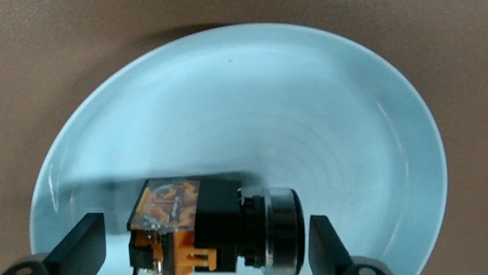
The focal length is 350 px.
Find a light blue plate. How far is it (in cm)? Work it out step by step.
Position in the image: (268, 105)
Opposite edges: (41, 168), (445, 168)
Apparent size = 445 - 41 = 404 px
Physical size: about 17.2 cm
Distance = focal length * physical size / apparent size = 350 * 17.2 / 404 = 14.9 cm
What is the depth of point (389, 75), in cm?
14.2
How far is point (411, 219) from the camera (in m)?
0.172
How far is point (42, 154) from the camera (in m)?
0.146
